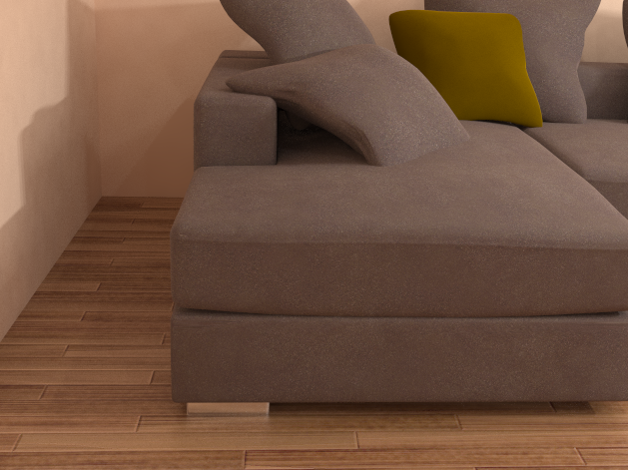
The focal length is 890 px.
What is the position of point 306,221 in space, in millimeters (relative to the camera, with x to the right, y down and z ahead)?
(-20, -36, 2285)

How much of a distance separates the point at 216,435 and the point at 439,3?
2285 mm

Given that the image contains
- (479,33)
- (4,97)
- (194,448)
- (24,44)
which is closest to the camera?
(194,448)

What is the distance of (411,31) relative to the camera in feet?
11.6

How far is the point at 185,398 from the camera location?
7.82 feet

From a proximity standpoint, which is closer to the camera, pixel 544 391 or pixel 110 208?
pixel 544 391

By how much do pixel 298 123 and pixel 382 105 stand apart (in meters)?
0.49

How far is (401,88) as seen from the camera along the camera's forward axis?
2918 mm

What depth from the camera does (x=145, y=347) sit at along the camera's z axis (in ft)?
9.24

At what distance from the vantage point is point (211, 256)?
2258mm

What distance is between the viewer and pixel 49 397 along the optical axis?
8.24 ft

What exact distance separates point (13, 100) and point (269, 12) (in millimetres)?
961

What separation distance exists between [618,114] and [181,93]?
6.62 feet

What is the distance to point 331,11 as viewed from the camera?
3.41 m

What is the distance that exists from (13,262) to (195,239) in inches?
38.5

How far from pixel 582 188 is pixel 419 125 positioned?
1.87 feet

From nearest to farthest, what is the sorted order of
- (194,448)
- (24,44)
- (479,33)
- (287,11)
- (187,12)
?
1. (194,448)
2. (24,44)
3. (287,11)
4. (479,33)
5. (187,12)

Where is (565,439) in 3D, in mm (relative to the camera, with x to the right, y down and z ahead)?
(670, 544, 2351)

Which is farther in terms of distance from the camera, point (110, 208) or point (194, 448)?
point (110, 208)

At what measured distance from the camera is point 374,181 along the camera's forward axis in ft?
8.35

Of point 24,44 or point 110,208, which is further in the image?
point 110,208

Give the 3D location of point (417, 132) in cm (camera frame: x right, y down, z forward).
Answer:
(34, -34, 286)

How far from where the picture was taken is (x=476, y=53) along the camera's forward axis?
3489 millimetres
